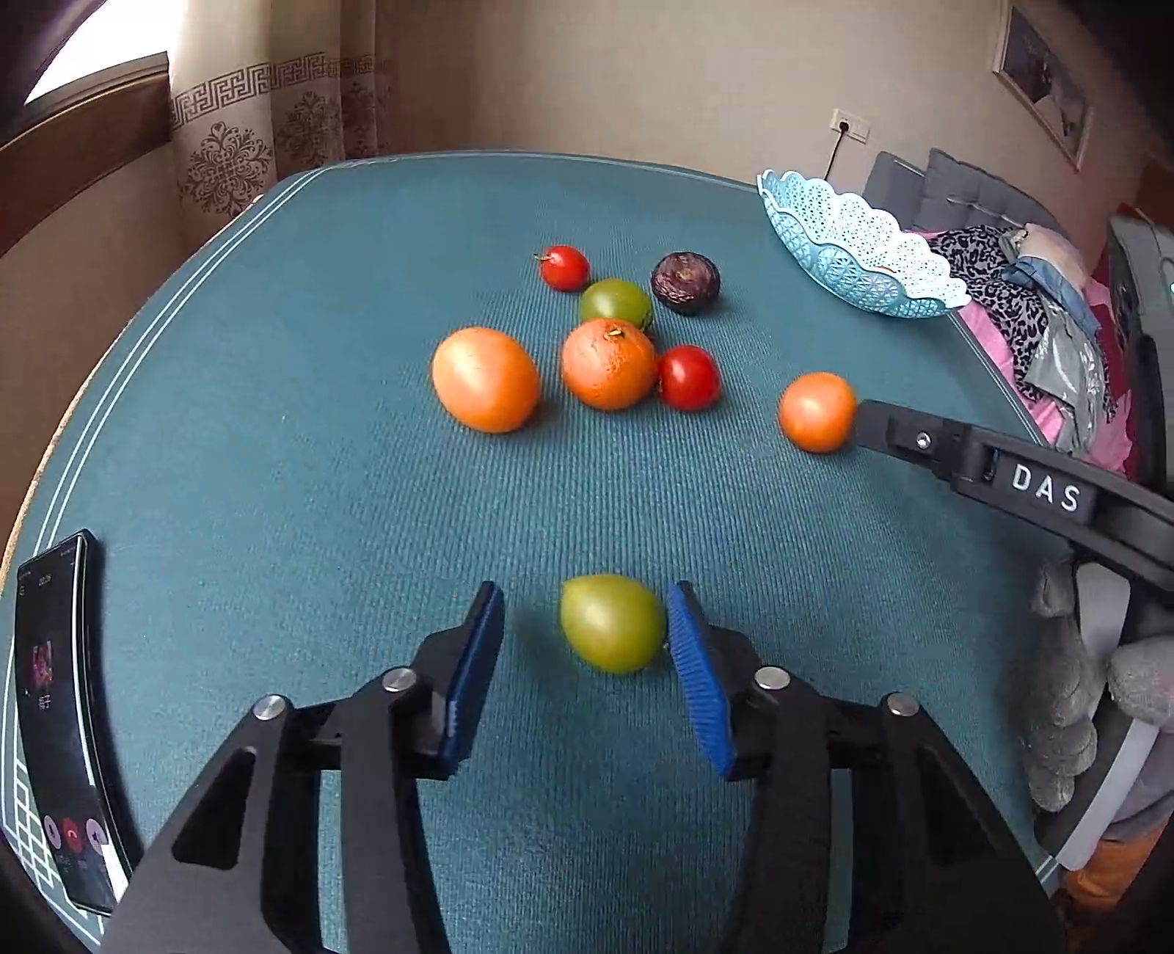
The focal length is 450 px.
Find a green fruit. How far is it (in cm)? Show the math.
Position in the image: (613, 621)
Edges: (613, 574), (613, 673)
Apparent size = 673 - 574 = 99 px
Actual size ~ 2.8 cm
Depth = focal length * actual size / apparent size = 450 * 2.8 / 99 = 12.7 cm
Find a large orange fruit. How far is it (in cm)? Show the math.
Position in the image: (486, 382)
Edges: (451, 414), (520, 345)
Apparent size = sqrt((520 - 451)**2 + (414 - 345)**2) = 98 px
Actual size ~ 3.6 cm
Depth = focal length * actual size / apparent size = 450 * 3.6 / 98 = 16.5 cm
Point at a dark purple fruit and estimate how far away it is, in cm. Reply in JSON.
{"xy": [687, 279], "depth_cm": 23.5}
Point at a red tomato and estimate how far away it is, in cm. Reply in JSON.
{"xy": [690, 382], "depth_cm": 18.3}
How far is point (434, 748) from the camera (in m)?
0.064
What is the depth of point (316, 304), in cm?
21.1
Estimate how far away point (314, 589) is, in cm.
12.8
